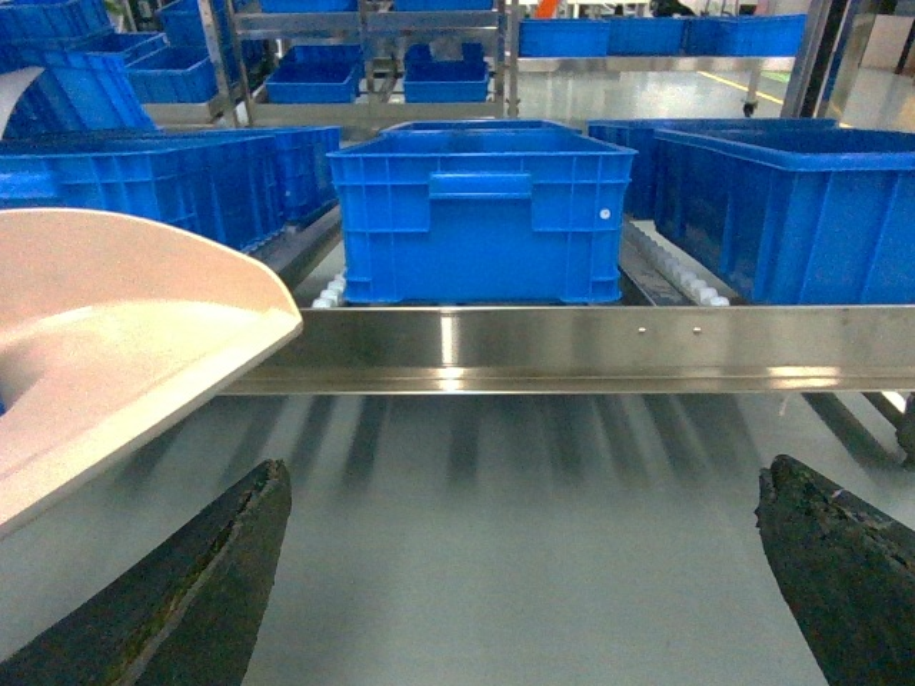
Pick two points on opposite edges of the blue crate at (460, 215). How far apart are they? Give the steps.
Actual size: about 28.8 cm
Edges: (342, 215), (621, 215)
Size in pixels = 621 - 342 = 279 px
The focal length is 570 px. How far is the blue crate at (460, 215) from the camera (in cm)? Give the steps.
Depth = focal length * actual size / size in pixels = 570 * 28.8 / 279 = 58.8 cm
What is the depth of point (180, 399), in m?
0.256
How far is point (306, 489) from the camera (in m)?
0.876
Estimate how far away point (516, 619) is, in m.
0.698
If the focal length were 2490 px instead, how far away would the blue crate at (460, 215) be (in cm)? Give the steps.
Depth = focal length * actual size / size in pixels = 2490 * 28.8 / 279 = 257.0 cm
